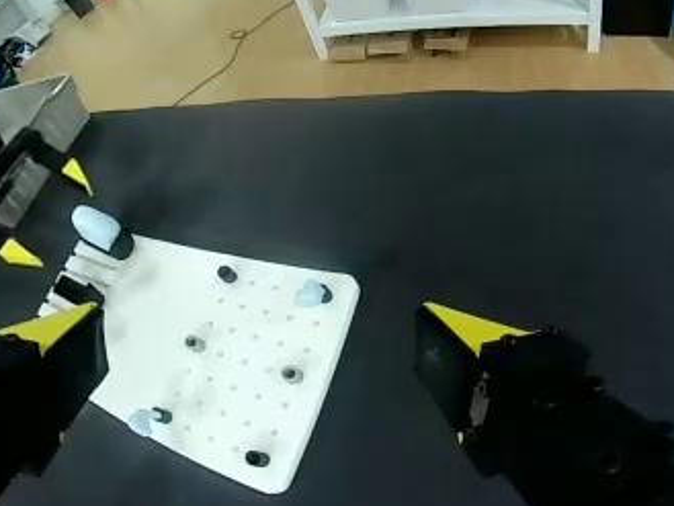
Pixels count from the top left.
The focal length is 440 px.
true distance point x=164, y=89 to the board @ x=230, y=380 (inches) = 80.6
distance camera to the board @ x=230, y=380 (inches) = 11.3
point x=459, y=306 camera distance (inches) = 11.0
